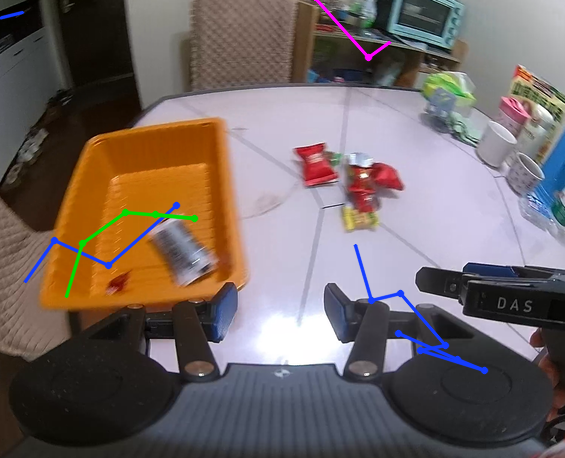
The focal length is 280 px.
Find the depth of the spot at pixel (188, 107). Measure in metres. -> 0.528
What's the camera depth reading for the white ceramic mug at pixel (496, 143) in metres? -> 0.470
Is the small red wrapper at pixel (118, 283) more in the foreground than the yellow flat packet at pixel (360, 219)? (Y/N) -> Y.
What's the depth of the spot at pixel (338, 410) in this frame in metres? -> 0.047
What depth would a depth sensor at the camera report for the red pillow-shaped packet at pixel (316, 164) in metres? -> 0.402
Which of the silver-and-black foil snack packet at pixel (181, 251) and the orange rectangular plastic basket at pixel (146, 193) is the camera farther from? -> orange rectangular plastic basket
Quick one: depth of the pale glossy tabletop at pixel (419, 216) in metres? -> 0.394
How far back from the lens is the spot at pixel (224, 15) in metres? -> 0.862
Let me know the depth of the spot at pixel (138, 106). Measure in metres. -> 1.876
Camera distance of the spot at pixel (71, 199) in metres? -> 0.270
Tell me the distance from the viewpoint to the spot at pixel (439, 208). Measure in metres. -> 0.410
